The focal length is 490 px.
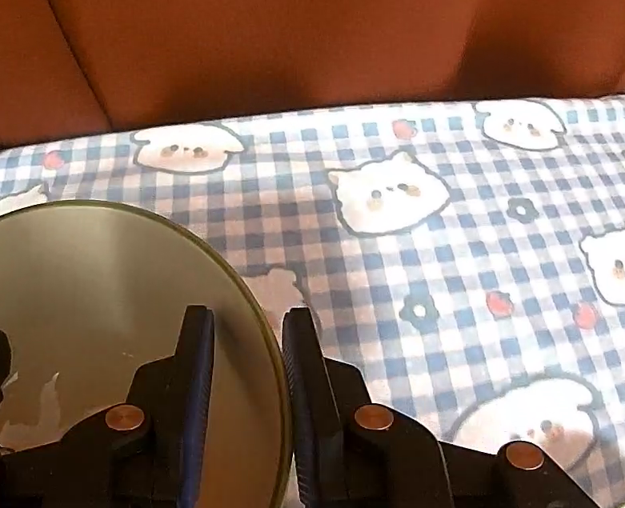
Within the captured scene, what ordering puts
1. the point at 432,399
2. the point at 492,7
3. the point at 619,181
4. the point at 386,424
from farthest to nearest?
the point at 619,181
the point at 492,7
the point at 432,399
the point at 386,424

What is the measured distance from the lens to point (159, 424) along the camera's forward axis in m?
0.079

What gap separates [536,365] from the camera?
0.326 meters

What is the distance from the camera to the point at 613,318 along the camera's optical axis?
1.139ft

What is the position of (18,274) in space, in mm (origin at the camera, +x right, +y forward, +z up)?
(-84, 125, -8)

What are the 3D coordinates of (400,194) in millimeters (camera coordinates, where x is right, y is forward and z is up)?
(75, 410, 49)

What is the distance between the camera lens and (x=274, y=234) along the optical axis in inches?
15.06

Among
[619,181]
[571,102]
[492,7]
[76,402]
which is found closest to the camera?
[76,402]

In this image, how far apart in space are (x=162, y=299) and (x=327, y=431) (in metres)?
0.063

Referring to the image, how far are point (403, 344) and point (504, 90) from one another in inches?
12.10

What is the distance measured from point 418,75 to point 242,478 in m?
0.428

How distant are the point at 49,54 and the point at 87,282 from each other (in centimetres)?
31.4

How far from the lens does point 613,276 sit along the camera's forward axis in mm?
370

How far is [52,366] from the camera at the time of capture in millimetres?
135

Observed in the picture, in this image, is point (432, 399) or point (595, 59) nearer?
point (432, 399)

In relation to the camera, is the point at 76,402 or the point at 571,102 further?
the point at 571,102

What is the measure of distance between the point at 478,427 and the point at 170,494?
28.2 cm

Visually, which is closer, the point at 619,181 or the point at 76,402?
the point at 76,402

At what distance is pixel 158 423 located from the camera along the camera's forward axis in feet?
0.260

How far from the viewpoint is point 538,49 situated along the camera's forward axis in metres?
0.433

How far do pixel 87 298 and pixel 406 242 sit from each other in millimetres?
289

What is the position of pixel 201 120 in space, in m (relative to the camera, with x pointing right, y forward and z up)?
(-0.107, 0.458, 0.130)

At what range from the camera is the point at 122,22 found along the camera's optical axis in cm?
34.1
